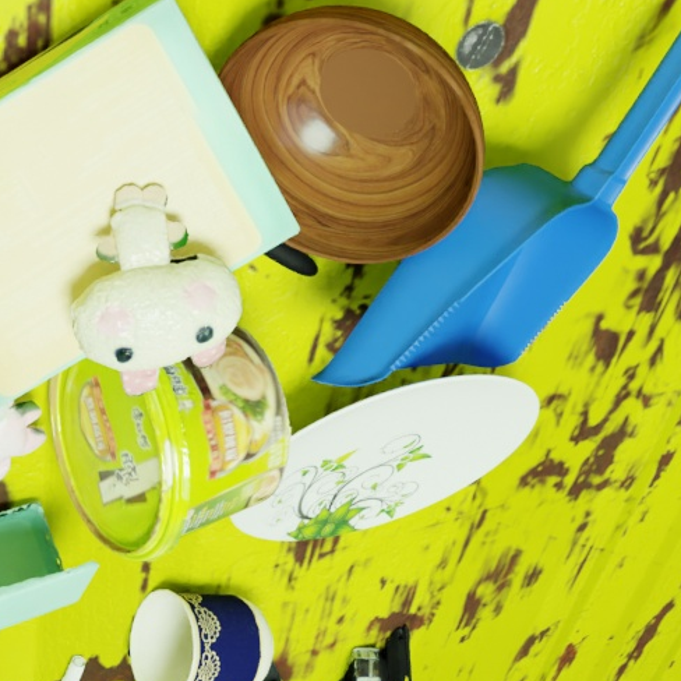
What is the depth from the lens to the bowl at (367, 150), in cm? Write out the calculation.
Opposite edges: (310, 8), (414, 254)
Real span across the view ~ 14.2 cm
Span in the image = sqrt((414 - 310)**2 + (254 - 8)**2) = 267 px
Focal length ~ 1280 px
Distance = focal length * real span / span in the image = 1280 * 14.2 / 267 = 68.1 cm
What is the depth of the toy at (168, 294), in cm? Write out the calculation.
Opposite edges: (149, 183), (149, 392)
Real span across the view ~ 10.5 cm
Span in the image = 392 - 183 = 209 px
Distance = focal length * real span / span in the image = 1280 * 10.5 / 209 = 64.3 cm
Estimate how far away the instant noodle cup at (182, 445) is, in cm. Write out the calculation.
Opposite edges: (62, 477), (286, 402)
Real span across the view ~ 14.2 cm
Span in the image = sqrt((286 - 62)**2 + (477 - 402)**2) = 236 px
Distance = focal length * real span / span in the image = 1280 * 14.2 / 236 = 77.0 cm
